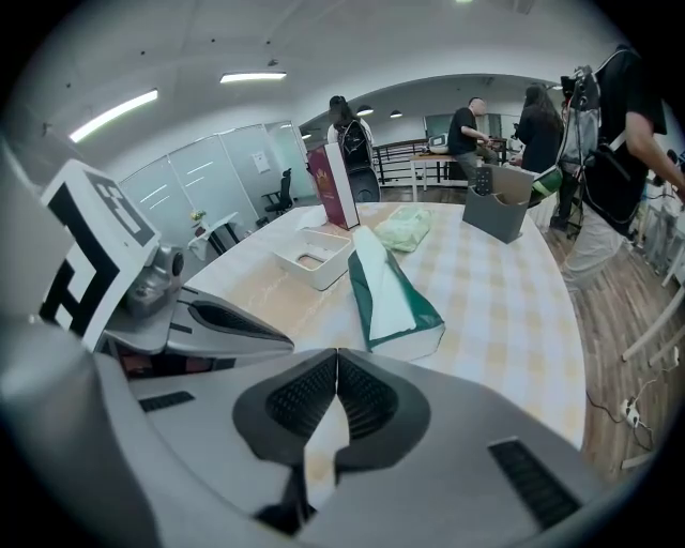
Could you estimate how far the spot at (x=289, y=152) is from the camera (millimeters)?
Looks like 3534 mm.
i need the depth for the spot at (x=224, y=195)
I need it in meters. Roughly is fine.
Roughly 2.65 m from the viewpoint.
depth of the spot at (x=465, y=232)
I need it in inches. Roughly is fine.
Roughly 14 in.
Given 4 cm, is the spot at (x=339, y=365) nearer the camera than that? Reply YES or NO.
NO
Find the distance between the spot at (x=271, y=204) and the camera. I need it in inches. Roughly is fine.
Roughly 137 in from the viewpoint.
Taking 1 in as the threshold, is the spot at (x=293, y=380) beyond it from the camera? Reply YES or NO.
YES
